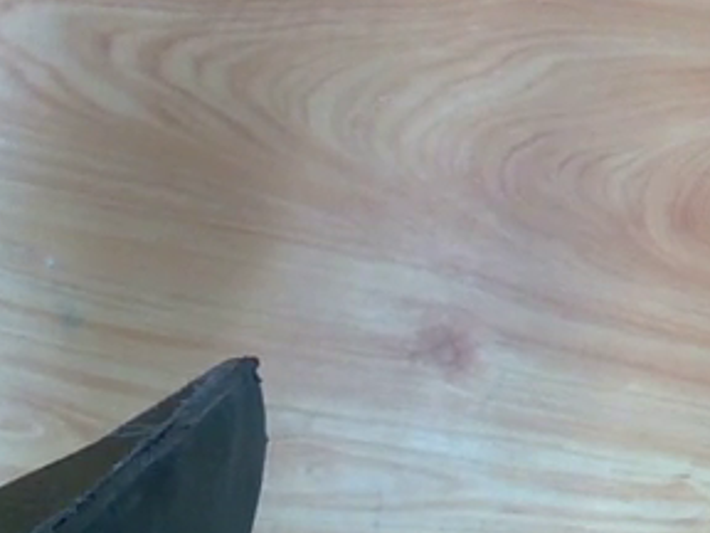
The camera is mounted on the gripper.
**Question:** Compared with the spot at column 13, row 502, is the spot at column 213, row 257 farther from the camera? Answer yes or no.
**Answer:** Yes.

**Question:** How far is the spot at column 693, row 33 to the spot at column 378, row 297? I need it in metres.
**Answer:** 0.11m.

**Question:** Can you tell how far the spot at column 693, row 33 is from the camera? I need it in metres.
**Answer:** 0.28m.

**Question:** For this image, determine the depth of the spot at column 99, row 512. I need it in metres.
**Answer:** 0.09m.

